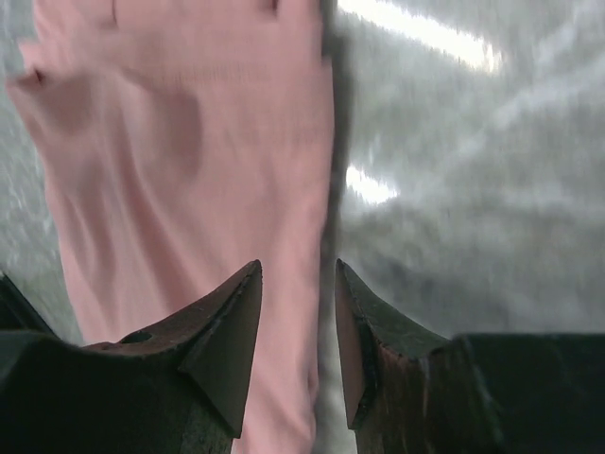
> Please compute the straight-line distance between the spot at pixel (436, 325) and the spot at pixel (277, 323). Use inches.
3.0 inches
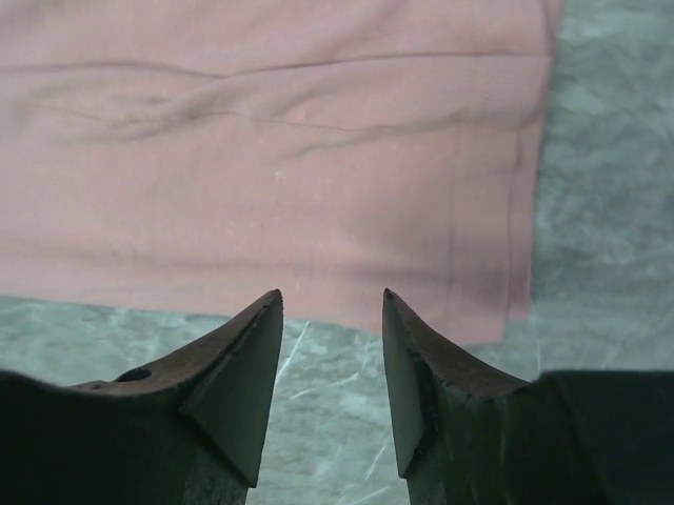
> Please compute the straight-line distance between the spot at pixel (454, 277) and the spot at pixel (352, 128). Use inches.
3.5 inches
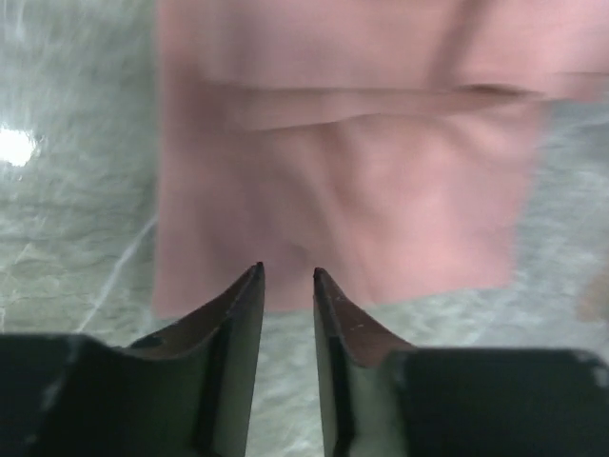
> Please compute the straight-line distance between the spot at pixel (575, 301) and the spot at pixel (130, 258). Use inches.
17.1 inches
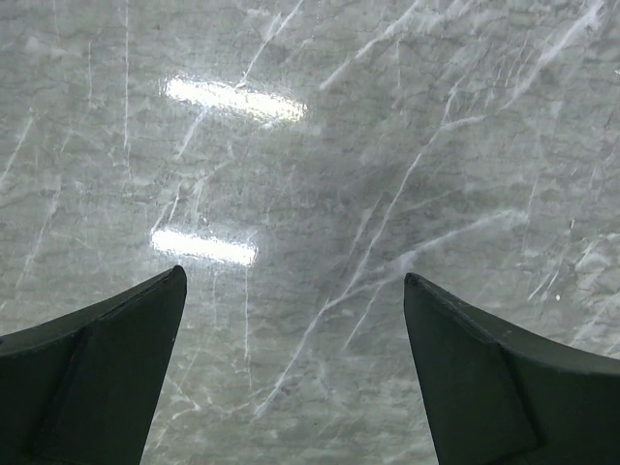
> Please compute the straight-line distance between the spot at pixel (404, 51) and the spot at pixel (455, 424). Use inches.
8.6 inches
